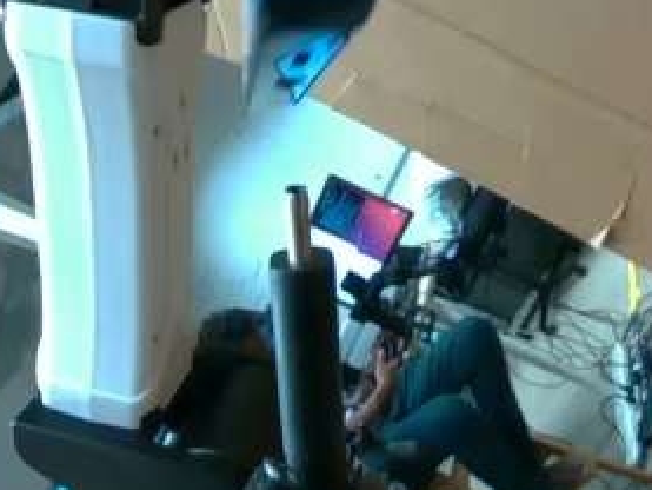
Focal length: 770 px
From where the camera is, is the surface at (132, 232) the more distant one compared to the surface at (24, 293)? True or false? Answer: false
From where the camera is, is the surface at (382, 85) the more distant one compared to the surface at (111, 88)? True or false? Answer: true
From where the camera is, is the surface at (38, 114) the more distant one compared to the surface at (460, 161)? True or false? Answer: false
